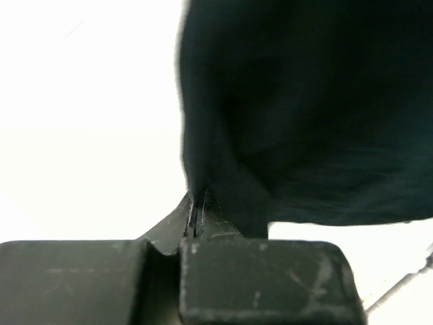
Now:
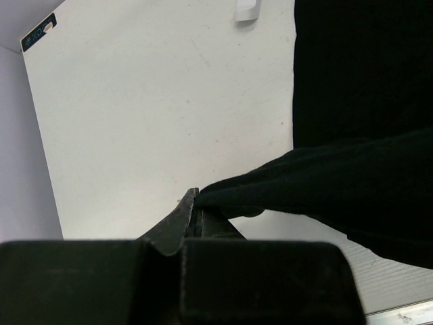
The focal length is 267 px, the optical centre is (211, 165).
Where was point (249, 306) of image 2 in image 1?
on the gripper
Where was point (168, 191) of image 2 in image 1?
hidden
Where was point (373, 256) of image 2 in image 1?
hidden
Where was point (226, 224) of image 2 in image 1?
on the gripper
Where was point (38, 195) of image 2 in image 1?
out of view
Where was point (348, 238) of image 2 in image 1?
hidden
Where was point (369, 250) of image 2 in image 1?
hidden
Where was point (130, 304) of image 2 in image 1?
on the gripper
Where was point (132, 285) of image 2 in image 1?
on the gripper
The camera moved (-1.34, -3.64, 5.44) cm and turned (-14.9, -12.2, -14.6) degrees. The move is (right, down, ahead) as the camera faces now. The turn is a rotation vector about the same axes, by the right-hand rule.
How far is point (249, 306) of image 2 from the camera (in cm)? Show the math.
Same point in image 1: it moves with the camera, so can't triangulate
Depth by eye ≈ 3.0 cm
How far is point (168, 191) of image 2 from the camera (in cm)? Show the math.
Same point in image 1: hidden, so can't triangulate
Depth by eye ≈ 41.2 cm
